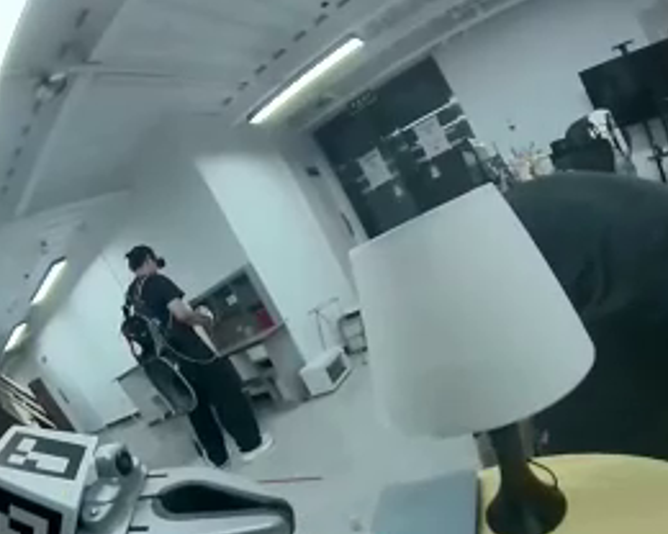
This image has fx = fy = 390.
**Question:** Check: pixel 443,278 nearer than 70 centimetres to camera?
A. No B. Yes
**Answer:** B.

